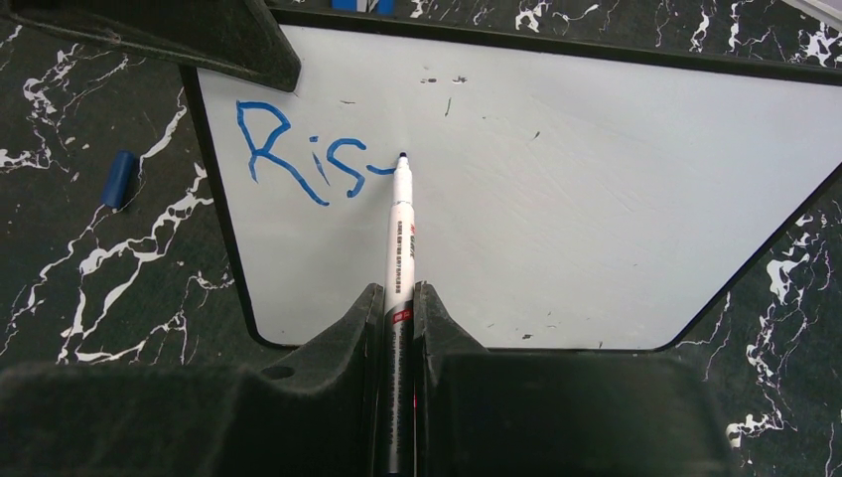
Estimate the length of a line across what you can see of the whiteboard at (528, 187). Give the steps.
Real span ≈ 28.8 cm
Opposite edges: (222, 184), (810, 191)
Span in pixels = √((810 - 222)² + (191 - 184)²) = 588 px
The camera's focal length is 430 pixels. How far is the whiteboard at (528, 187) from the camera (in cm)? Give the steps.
Distance from the camera = focal length · real span / span in pixels = 430 · 28.8 / 588 = 21.1 cm
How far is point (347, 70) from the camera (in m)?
0.161
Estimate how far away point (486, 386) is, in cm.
3.3
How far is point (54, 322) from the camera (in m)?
0.286
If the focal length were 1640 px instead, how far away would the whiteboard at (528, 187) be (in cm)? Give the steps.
Distance from the camera = focal length · real span / span in pixels = 1640 · 28.8 / 588 = 80.3 cm
